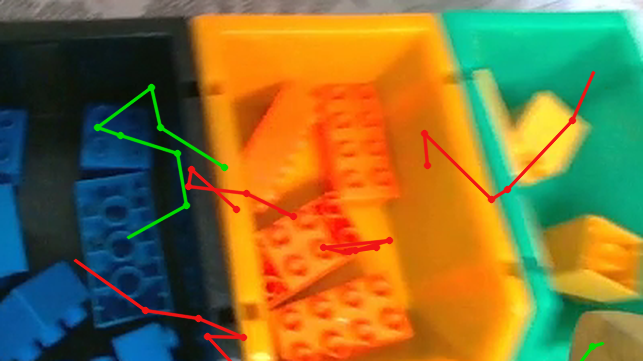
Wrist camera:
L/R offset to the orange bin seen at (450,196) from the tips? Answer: Seen from the wrist camera, the orange bin seen at (450,196) is offset from the fingertips by 3.6 inches to the right.
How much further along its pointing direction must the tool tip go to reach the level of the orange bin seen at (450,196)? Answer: Moving straight along its axis, the tool tip reaches the level of the orange bin seen at (450,196) after 6.8 inches.
